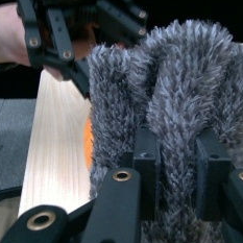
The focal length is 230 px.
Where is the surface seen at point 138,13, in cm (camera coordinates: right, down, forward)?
(1.5, -9.3, 19.6)

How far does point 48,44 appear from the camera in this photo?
18.2 cm

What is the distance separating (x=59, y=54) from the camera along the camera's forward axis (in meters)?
0.16

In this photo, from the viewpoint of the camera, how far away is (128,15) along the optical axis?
0.650ft

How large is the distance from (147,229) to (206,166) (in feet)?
0.12

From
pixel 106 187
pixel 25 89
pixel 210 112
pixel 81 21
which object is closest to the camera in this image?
pixel 106 187

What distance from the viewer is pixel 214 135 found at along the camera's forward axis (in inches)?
3.21

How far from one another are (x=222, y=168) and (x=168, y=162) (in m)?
0.02

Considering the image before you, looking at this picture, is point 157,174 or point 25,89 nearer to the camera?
point 157,174

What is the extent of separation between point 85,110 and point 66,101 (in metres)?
0.04

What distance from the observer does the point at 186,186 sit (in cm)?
8.0

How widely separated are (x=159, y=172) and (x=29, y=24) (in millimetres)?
145

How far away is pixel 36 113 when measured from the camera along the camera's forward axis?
373 millimetres

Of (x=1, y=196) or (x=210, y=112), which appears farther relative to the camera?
(x=1, y=196)

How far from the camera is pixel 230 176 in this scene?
0.07 metres

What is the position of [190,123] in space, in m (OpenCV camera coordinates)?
(0.025, 0.001, 0.080)

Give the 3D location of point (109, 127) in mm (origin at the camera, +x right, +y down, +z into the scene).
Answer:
(-4, 3, 92)

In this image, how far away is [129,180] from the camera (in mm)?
66

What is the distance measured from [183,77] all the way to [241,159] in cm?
4.5

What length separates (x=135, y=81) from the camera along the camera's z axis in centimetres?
8.5

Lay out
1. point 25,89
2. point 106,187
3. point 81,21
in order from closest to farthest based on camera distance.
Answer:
point 106,187 < point 81,21 < point 25,89
